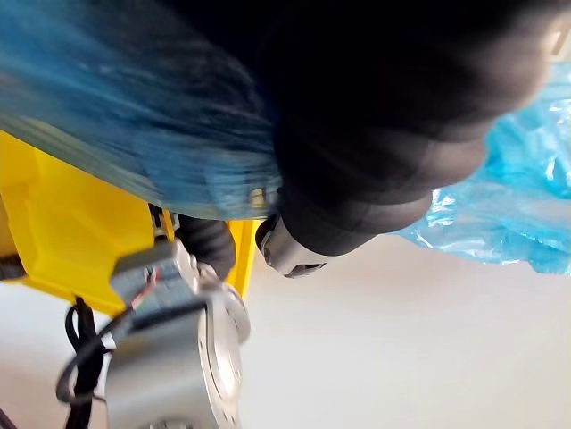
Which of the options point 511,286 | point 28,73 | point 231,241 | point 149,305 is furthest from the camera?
point 511,286

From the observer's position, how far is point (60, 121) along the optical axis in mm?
82

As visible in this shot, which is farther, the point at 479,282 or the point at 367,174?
the point at 479,282

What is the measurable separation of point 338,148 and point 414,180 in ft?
0.066

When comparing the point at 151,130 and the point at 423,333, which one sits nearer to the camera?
the point at 151,130

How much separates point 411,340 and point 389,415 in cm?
16.7

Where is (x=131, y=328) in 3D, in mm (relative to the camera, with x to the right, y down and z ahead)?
(-75, 49, 127)

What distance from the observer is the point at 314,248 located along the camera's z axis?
97mm

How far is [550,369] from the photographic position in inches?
13.02

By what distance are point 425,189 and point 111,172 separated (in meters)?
0.107

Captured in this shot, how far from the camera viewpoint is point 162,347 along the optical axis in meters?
0.113

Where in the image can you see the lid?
(71, 233)

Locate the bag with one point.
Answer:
(508,206)

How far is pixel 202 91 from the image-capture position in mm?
69

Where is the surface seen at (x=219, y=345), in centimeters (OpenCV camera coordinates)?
(-3.2, 5.3, 11.8)

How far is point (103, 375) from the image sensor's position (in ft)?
0.575

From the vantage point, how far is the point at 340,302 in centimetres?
32.6

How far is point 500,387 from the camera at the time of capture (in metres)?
0.354
